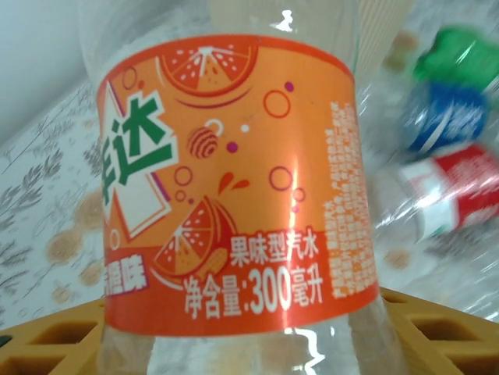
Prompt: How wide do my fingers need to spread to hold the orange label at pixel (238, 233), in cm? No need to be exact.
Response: 5 cm

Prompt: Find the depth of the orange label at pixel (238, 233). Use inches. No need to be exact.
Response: 2 in

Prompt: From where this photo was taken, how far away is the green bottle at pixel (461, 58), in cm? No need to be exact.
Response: 29 cm

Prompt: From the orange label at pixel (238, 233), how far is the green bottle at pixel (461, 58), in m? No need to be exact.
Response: 0.34 m

